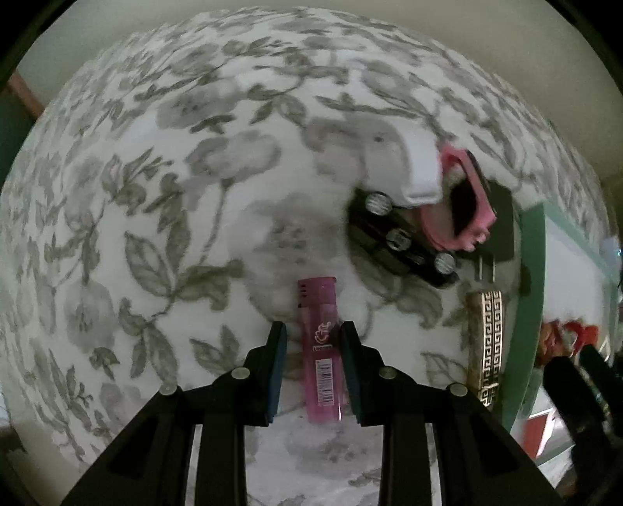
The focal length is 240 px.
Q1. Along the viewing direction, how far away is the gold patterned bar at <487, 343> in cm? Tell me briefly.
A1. Looks like 11.4 cm.

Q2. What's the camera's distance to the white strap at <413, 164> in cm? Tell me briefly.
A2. The depth is 9.4 cm.

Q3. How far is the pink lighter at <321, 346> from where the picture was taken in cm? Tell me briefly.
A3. It's roughly 11.6 cm from the lens.

